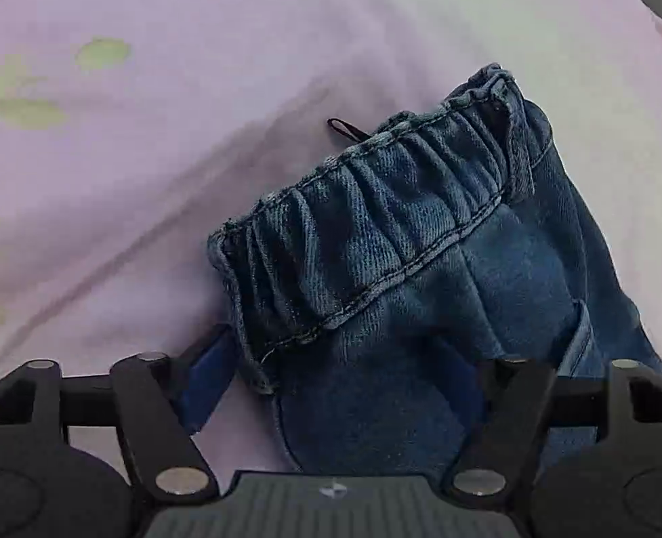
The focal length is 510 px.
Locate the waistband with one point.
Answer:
[371, 213]

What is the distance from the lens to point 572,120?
13.03 inches

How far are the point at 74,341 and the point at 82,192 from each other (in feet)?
0.182

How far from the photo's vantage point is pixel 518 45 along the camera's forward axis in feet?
1.067

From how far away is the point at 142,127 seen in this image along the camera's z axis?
0.185 metres

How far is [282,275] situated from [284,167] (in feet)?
0.252

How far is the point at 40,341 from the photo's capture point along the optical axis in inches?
5.49

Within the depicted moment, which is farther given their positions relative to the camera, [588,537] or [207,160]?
[207,160]

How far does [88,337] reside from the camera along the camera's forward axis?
145mm

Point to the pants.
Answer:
(473, 297)

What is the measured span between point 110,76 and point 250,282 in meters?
0.109

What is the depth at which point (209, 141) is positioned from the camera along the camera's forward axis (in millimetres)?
200

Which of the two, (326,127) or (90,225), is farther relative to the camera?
(326,127)

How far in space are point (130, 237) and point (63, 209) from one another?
0.089 ft

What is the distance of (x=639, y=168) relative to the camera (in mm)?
370

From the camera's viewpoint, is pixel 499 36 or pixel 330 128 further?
pixel 499 36

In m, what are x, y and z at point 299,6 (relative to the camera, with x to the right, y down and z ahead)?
(-0.019, -0.145, 0.251)

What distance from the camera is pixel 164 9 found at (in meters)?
0.204

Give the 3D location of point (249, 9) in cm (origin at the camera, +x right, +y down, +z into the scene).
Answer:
(-4.3, -13.3, 23.3)
